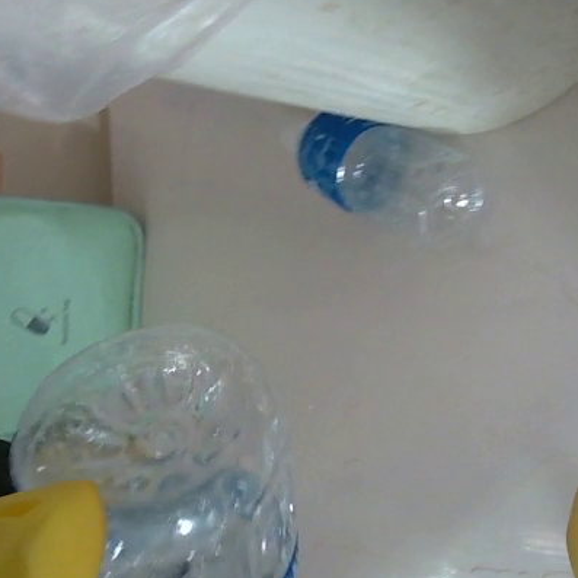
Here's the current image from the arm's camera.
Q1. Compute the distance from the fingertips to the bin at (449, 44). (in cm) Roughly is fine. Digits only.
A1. 21

